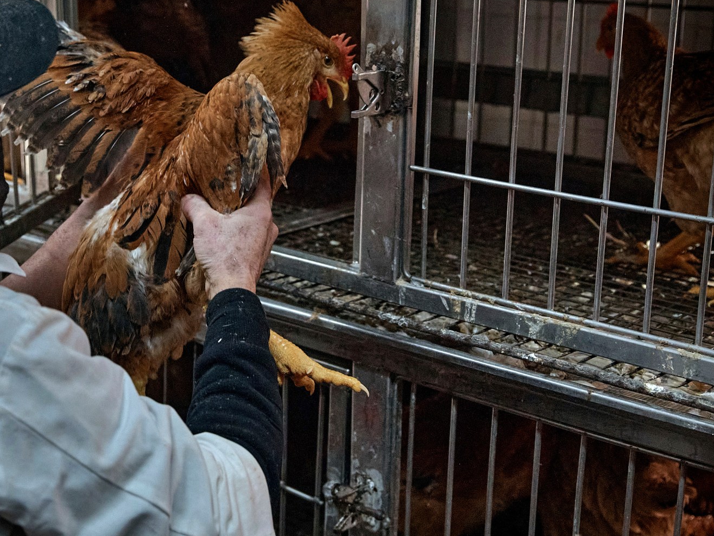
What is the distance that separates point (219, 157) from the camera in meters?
1.47

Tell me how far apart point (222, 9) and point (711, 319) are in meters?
1.04

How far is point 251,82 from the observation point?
57.5 inches

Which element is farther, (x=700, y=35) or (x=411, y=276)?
(x=700, y=35)

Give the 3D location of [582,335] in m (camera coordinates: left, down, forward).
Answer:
(-0.31, 0.09, 1.57)

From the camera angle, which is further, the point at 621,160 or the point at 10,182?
the point at 621,160

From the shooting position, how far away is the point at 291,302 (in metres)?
1.80

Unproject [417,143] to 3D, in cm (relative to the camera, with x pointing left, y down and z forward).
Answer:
(-13, -27, 241)

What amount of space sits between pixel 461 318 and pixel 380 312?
0.13 meters

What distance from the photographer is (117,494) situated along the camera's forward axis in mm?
986

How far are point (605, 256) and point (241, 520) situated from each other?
117 cm

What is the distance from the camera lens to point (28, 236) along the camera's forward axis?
214 cm

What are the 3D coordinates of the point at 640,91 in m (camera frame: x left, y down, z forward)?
(-0.51, -0.32, 2.06)

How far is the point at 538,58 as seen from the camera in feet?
9.02

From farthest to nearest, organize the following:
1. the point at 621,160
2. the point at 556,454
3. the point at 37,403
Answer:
1. the point at 621,160
2. the point at 556,454
3. the point at 37,403

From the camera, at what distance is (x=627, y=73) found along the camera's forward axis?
2230mm

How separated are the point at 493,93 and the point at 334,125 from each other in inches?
20.4

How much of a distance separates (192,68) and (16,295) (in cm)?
103

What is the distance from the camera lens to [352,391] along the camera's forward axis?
178 cm

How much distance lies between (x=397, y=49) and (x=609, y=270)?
2.10ft

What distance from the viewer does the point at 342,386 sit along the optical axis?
1.77 metres

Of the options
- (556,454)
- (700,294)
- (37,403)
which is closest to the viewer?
(37,403)

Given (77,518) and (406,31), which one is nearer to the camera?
(77,518)
